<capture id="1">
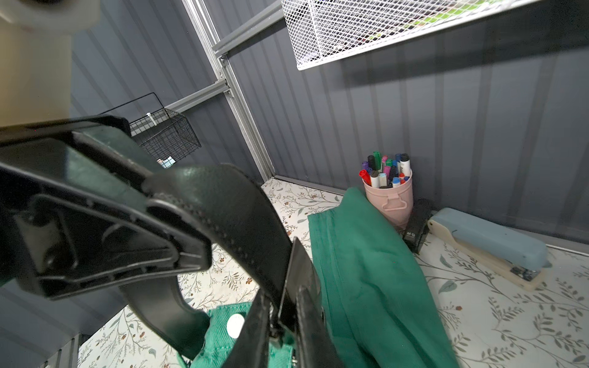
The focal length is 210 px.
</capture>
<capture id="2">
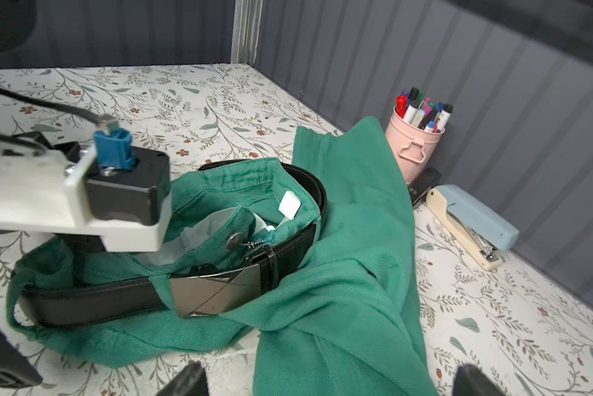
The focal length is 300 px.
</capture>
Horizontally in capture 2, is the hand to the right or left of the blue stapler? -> left
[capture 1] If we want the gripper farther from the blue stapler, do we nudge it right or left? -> left
